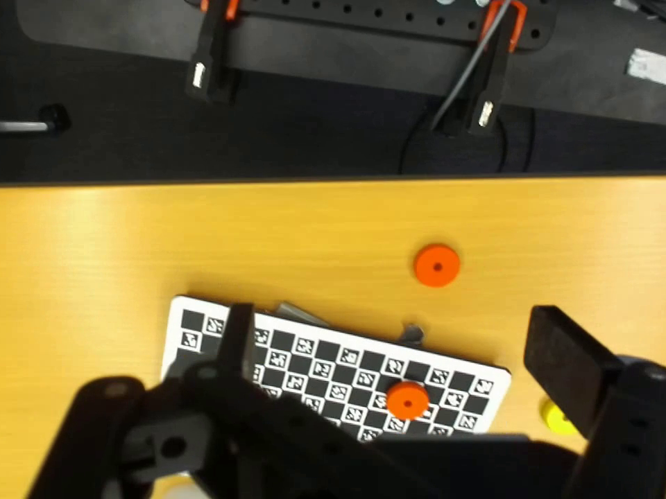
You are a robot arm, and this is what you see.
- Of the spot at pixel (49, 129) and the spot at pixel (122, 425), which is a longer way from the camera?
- the spot at pixel (49, 129)
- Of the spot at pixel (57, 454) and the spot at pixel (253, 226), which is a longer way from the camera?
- the spot at pixel (253, 226)
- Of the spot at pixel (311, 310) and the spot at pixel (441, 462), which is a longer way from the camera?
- the spot at pixel (311, 310)
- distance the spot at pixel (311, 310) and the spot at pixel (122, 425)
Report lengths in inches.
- 14.1 inches
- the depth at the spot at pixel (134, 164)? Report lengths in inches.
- 56.1 inches
